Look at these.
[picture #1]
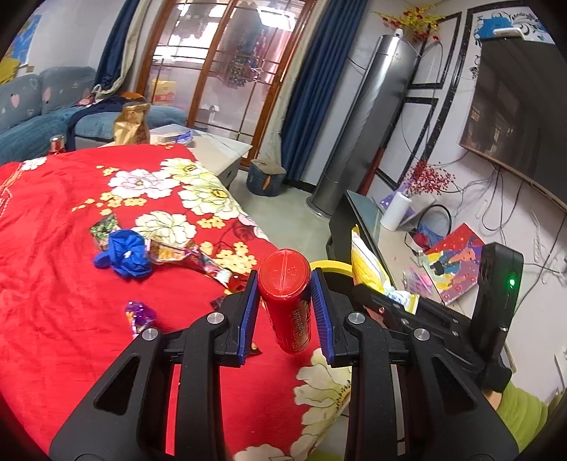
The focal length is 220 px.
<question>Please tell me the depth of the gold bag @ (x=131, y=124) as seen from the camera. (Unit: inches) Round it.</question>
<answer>28</answer>
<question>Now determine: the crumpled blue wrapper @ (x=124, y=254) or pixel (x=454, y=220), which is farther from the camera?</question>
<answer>pixel (x=454, y=220)</answer>
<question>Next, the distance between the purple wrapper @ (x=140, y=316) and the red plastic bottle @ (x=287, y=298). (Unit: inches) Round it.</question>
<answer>7</answer>
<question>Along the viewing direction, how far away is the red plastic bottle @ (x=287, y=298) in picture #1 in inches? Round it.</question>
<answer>4</answer>
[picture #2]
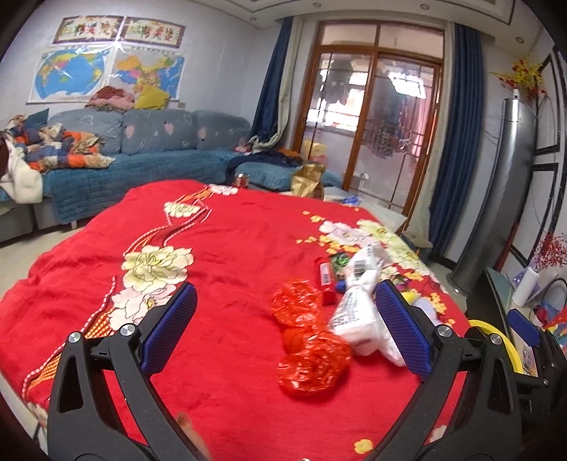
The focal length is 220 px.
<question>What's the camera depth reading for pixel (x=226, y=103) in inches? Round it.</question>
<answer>112</answer>
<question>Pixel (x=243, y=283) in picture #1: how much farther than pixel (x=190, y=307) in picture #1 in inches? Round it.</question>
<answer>2</answer>
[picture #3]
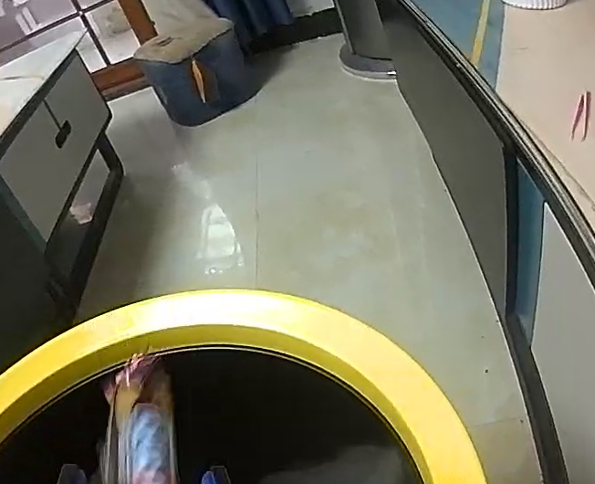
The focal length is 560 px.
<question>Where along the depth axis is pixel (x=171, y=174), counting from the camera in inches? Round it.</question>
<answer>58</answer>
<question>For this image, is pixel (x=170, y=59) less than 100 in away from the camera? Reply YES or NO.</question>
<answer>YES</answer>
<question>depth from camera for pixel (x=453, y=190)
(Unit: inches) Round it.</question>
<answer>36</answer>
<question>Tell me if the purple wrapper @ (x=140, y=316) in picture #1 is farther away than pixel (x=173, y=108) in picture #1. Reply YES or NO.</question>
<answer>NO</answer>
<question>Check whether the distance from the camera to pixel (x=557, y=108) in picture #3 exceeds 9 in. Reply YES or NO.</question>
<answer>YES</answer>
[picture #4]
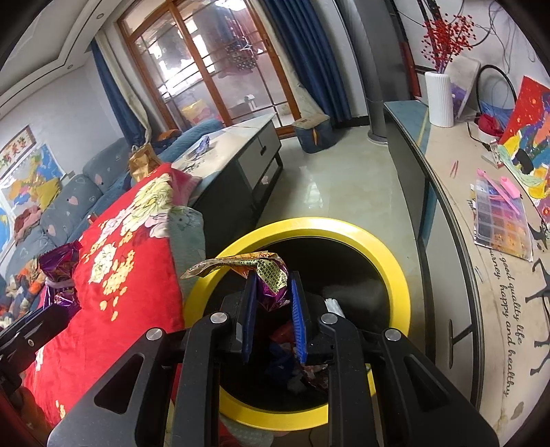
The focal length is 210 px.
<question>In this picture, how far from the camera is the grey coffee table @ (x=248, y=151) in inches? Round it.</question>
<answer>43</answer>
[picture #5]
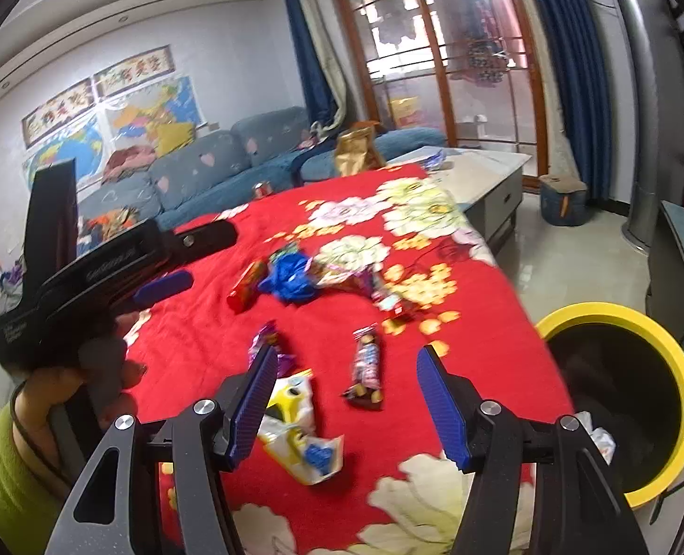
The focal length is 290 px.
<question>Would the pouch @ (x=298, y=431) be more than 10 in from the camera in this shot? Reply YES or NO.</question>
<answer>NO</answer>
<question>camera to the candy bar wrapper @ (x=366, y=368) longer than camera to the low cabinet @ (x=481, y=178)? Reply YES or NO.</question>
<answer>NO</answer>
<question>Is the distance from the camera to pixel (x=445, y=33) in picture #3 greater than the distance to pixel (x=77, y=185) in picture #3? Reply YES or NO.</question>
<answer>NO</answer>
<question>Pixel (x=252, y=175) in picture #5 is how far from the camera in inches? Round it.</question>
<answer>86</answer>
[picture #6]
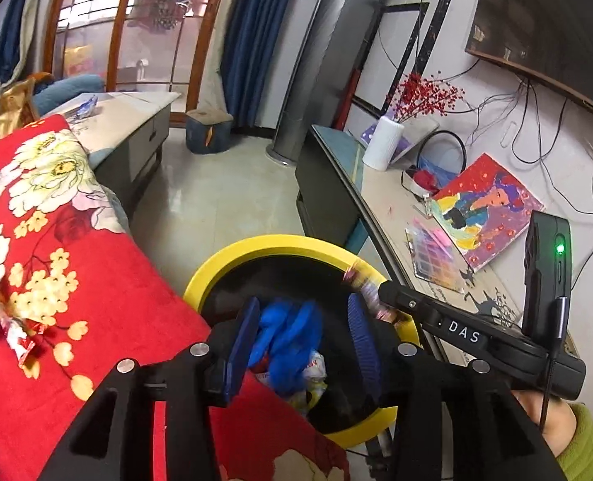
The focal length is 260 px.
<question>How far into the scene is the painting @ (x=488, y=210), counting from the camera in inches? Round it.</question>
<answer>23</answer>
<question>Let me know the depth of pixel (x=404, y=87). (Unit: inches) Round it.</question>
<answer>32</answer>
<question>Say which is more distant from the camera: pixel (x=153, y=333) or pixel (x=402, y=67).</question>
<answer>pixel (x=402, y=67)</answer>
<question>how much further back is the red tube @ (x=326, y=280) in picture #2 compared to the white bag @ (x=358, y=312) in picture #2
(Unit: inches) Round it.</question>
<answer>4</answer>
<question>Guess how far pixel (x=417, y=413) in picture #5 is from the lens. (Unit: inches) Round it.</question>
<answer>7</answer>
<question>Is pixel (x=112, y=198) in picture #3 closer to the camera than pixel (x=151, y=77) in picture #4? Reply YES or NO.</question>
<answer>YES</answer>
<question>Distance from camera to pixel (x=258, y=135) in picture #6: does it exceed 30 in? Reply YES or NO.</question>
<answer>YES</answer>
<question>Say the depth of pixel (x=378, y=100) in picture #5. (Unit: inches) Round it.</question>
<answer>96</answer>
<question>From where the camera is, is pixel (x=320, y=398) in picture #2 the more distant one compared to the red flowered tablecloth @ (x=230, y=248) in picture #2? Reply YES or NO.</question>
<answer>NO</answer>
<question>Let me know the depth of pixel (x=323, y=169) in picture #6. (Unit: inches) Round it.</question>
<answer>37</answer>
